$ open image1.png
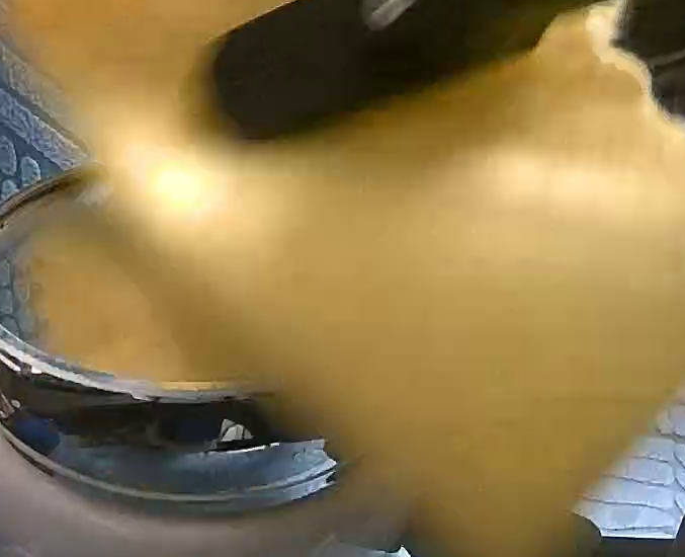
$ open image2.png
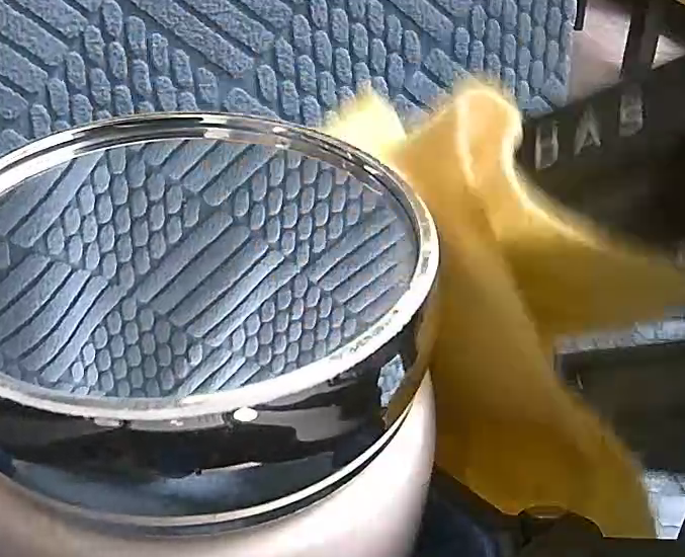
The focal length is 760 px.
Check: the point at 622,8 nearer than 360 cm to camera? Yes
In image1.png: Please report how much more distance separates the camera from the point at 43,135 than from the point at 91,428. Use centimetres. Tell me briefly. That's about 16.2 cm.
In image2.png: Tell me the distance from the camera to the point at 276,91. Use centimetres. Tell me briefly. Close to 29.0 cm.
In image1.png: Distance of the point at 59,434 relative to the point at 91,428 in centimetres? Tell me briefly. Roughly 0.5 cm in a straight line.
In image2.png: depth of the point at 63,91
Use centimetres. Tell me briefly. The camera is 25.5 cm from the point at 63,91.
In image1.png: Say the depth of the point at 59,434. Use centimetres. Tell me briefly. About 8.9 cm.
